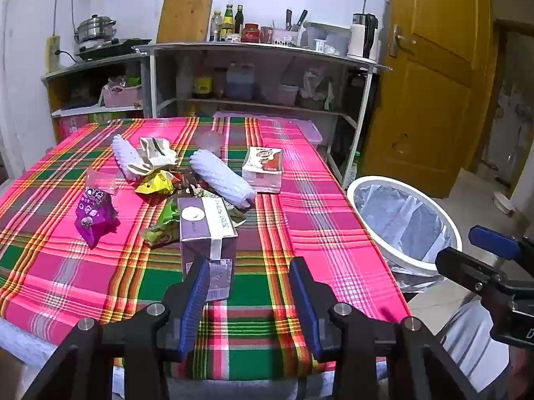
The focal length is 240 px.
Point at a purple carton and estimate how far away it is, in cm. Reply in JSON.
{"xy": [207, 229], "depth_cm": 15.2}
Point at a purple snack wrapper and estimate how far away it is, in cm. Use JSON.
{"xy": [95, 213], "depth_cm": 22.0}
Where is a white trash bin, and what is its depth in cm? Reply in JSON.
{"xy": [406, 223], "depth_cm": 44.7}
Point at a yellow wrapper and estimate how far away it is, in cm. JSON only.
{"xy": [159, 181], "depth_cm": 28.4}
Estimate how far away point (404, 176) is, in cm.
129.0
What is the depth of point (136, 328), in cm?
6.4
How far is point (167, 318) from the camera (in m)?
0.072
